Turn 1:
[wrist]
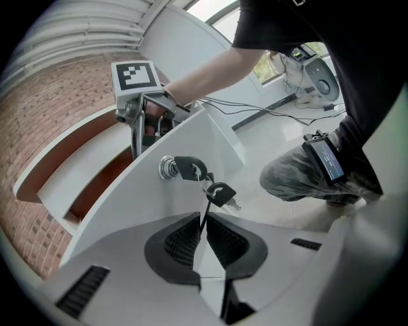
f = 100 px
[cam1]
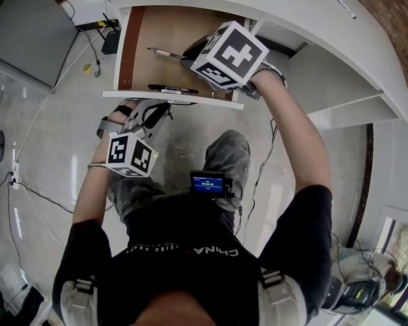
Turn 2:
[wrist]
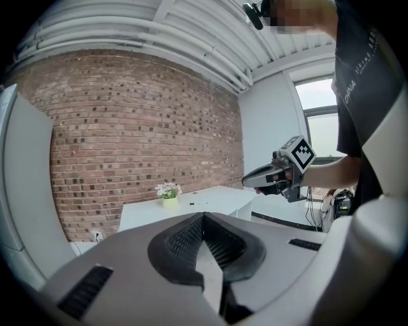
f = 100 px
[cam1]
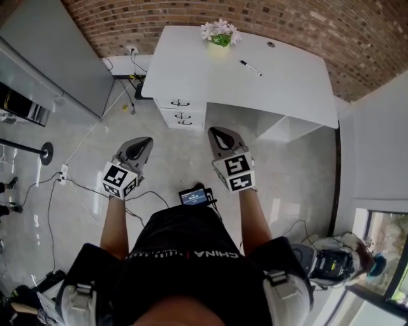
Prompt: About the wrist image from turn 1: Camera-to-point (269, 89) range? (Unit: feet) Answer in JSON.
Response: {"value_ft": 3.7}

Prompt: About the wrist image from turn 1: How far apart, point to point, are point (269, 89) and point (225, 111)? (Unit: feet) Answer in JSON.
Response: {"value_ft": 2.8}

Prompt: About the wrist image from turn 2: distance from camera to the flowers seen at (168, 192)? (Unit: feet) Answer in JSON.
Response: {"value_ft": 2.3}

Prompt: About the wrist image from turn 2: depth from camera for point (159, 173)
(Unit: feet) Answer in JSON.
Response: {"value_ft": 3.1}

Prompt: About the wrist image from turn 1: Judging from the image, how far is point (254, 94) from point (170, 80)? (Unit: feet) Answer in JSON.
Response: {"value_ft": 5.1}

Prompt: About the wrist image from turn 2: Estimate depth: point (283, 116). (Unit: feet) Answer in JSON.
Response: {"value_ft": 4.3}

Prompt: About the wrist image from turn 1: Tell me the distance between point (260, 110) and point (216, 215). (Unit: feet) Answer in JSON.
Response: {"value_ft": 6.1}

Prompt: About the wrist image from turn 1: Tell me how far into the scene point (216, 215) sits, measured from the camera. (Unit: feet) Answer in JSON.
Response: {"value_ft": 0.3}

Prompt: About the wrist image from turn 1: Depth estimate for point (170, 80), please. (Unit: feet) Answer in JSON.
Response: {"value_ft": 4.8}

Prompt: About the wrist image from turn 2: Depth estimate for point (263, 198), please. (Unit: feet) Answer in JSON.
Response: {"value_ft": 5.1}

